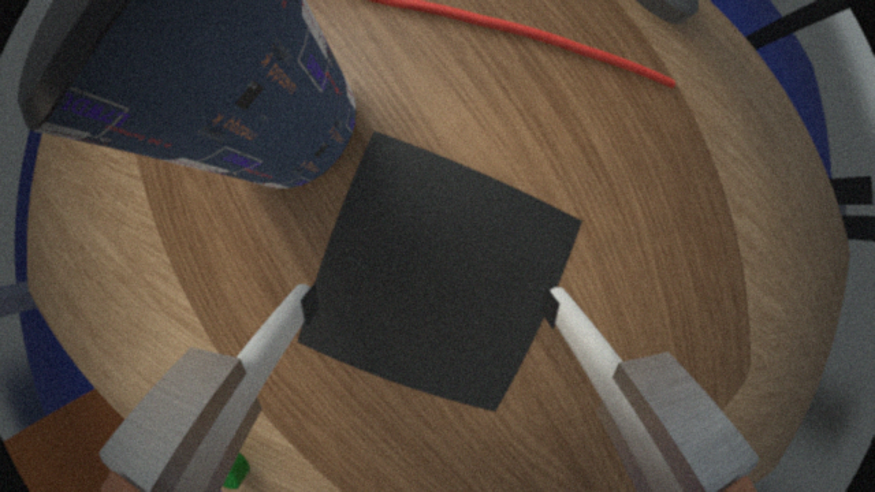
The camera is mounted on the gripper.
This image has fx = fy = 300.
What's the left-right, up-down, front-back correction to get the jaws on the tile at <436, 275>? Answer: Relative to the gripper's fingertips, the tile at <436, 275> is positioned 0.003 meters right, 0.001 meters up and 0.021 meters forward.
How far are the tips of the gripper jaws from the can at <198, 90>? Answer: The can at <198, 90> is located 0.100 meters from the end effector's fingertips.
Is pixel <435, 30> left or right of the gripper, and by how much? Answer: The sideways correction needed to align the end effector with pixel <435, 30> is 0.003 meters right.
Under 0.04 meters from my fingertips to pixel <298, 279>? Answer yes or no. Answer: No
sideways offset pixel <376, 41> vs gripper Answer: Seen from the wrist camera, pixel <376, 41> is offset from the fingertips by 0.028 meters left.
How far ahead of the fingertips is pixel <376, 41>, measured along the gripper's pointing direction? Answer: Along the gripper's pointing direction, pixel <376, 41> lies ahead of the fingertips by 0.053 meters.
How far ahead along the tool axis is pixel <435, 30> from the TCP? Answer: The along-axis distance from the fingertips to pixel <435, 30> works out to 0.056 meters.
